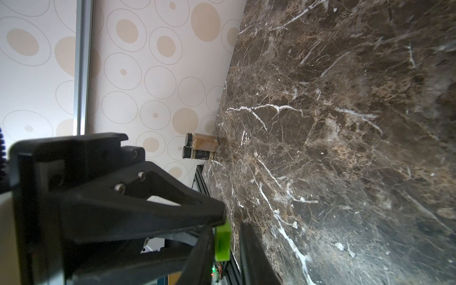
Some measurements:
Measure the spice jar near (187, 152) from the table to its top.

As it sits, the spice jar near (187, 152) is 10.2 cm tall.

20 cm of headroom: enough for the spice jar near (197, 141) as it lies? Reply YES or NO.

YES

